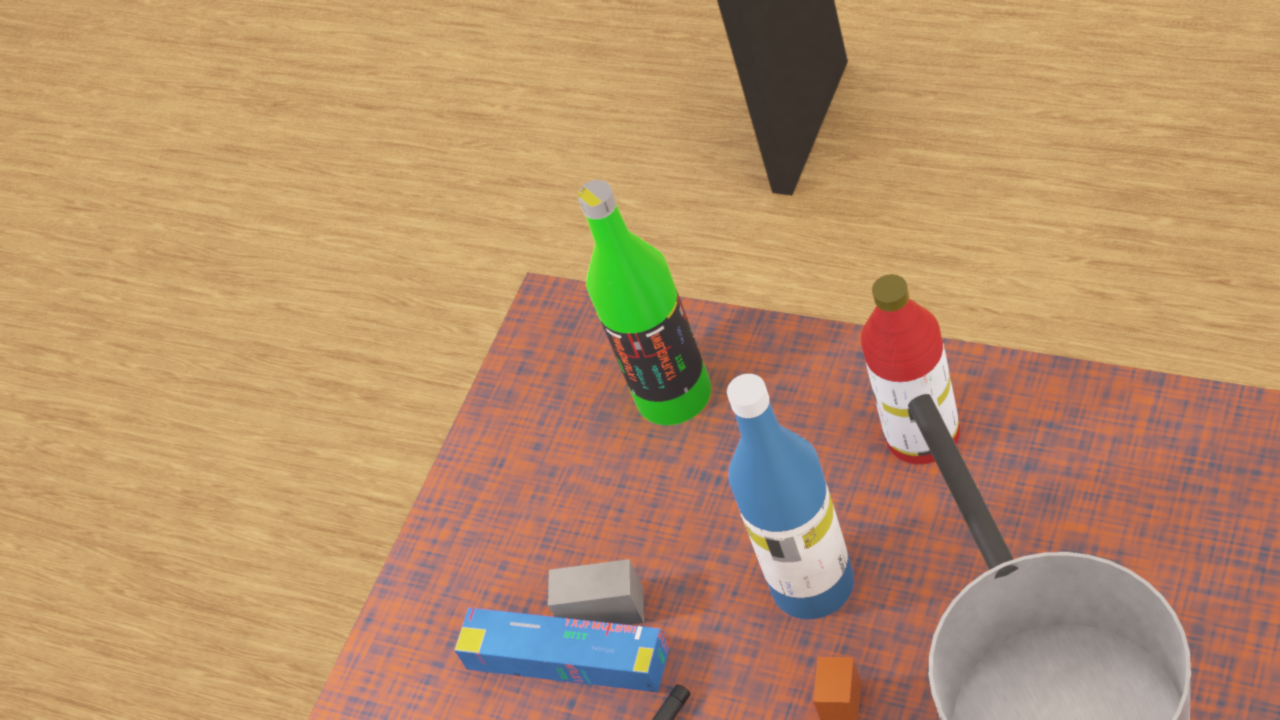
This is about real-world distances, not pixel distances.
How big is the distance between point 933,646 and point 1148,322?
147.6 centimetres

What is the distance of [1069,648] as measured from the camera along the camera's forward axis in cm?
165.2

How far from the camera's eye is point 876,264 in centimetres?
310.0

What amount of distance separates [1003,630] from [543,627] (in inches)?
15.90

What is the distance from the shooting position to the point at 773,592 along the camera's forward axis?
5.662 ft

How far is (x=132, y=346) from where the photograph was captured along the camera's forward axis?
3387 millimetres

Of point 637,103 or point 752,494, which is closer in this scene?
point 752,494

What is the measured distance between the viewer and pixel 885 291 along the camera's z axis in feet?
5.40

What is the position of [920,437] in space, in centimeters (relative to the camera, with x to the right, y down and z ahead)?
(25.2, 7.0, 176.4)

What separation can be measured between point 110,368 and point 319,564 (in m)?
0.62

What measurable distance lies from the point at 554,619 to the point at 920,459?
364 millimetres

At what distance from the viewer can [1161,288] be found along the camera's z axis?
2.94 metres

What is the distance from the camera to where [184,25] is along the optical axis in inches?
152.47

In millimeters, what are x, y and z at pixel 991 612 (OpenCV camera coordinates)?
(292, 210, 1628)

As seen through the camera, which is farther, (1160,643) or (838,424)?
(838,424)

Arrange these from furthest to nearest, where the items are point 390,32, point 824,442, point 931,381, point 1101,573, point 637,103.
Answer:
point 390,32
point 637,103
point 824,442
point 931,381
point 1101,573

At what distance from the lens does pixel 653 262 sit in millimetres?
1748
